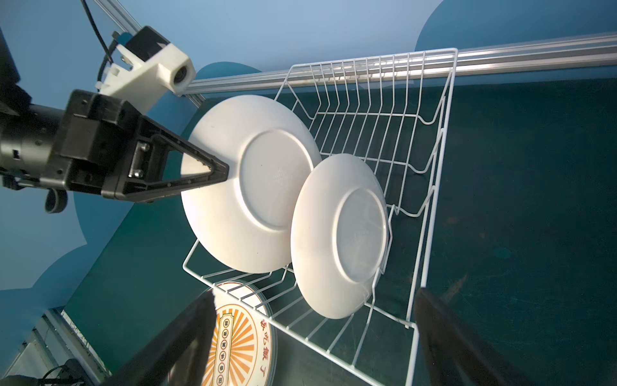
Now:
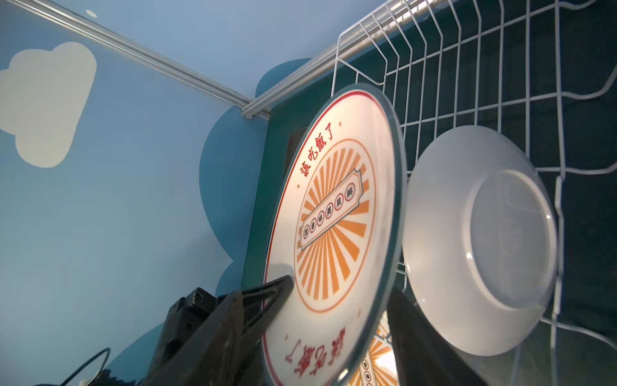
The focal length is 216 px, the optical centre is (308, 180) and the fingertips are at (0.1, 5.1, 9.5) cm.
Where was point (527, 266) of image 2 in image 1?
[366, 259]
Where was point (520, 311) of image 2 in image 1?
[354, 286]
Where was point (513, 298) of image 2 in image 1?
[352, 273]
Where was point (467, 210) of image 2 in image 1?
[340, 205]
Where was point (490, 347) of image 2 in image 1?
[330, 310]
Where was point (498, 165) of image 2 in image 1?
[364, 184]
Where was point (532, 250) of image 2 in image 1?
[371, 248]
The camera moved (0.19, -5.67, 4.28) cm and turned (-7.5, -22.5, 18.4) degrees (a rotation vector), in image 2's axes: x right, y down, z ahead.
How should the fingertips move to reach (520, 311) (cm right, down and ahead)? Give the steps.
In image 1: (354, 286)
Lens distortion: small
Without the rotation = (354, 286) rotated by (7.5, 22.5, -18.4) degrees = (484, 234)
Parallax in y = 234 - 311 = -77 px
Pixels from centre = 234 - 180 = 54 px
Depth = (focal length × move down - pixels from centre × move ahead) / parallax = (216 × (-5.67) - 54 × 4.28) / (-77) = (-1224.72 - 231.12) / (-77) = -1455.84 / (-77) = 18.9 cm
Right of the camera ≈ 18.6 cm
Down from the camera ≈ 10.8 cm
Offset = (right, down, depth) - fingertips = (18.6, 10.8, 18.9) - (0.1, 5.1, 9.5) = (18.5, 5.7, 9.4) cm
Between the fingers? no
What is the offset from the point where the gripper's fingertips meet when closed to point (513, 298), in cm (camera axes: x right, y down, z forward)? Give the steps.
In image 1: (352, 273)
Lens distortion: small
Without the rotation = (352, 273) rotated by (7.5, 22.5, -18.4) degrees = (477, 220)
Parallax in y = 220 - 298 = -78 px
Pixels from centre = 220 - 180 = 40 px
Depth = (focal length × move down - pixels from centre × move ahead) / parallax = (216 × (-5.67) - 40 × 4.28) / (-78) = (-1224.72 - 171.2) / (-78) = -1395.92 / (-78) = 17.9 cm
Right of the camera ≈ 17.0 cm
Down from the camera ≈ 9.2 cm
Offset = (right, down, depth) - fingertips = (17.0, 9.2, 17.9) - (0.1, 5.1, 9.5) = (16.9, 4.1, 8.4) cm
Between the fingers? no
